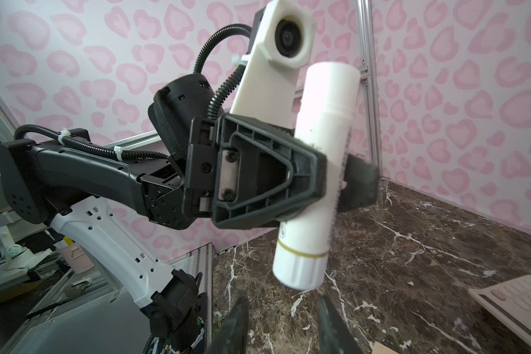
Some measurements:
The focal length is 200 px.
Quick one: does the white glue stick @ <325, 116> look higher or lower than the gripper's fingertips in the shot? The white glue stick @ <325, 116> is higher in the shot.
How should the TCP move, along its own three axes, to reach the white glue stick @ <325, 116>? Move 2 cm right, 7 cm up and 2 cm forward.
